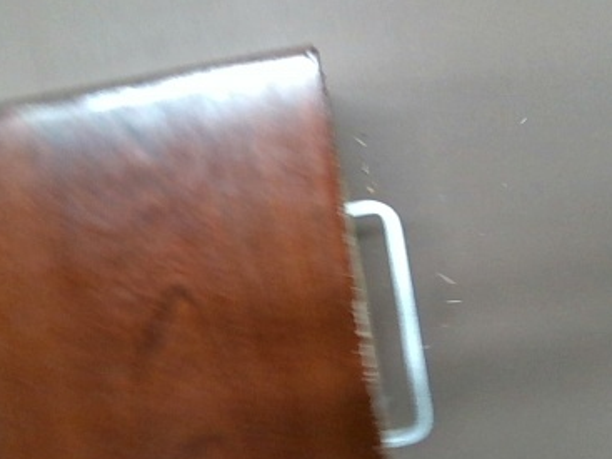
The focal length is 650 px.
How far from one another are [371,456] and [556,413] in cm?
29.5

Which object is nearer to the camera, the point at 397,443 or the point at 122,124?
the point at 122,124

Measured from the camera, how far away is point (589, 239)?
22.56 inches

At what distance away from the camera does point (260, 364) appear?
0.36m

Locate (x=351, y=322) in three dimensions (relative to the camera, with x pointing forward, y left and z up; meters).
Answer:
(0.362, -0.025, -0.053)

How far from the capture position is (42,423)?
0.37 metres

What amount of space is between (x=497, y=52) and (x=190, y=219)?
33.1 cm

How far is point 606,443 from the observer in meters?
0.59

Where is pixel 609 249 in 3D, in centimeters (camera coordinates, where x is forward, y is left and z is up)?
(57.4, -26.8, -1.8)

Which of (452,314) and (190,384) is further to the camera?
(452,314)

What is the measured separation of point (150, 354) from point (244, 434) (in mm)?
71

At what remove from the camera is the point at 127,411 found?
0.37m

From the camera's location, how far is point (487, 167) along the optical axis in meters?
0.56

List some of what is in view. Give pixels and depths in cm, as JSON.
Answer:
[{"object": "box", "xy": [145, 361], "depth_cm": 36.3}]

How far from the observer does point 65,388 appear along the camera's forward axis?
36.4cm

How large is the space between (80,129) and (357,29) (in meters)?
0.28

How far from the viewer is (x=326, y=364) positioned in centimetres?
36.4

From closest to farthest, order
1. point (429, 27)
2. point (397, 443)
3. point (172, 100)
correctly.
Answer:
1. point (172, 100)
2. point (429, 27)
3. point (397, 443)
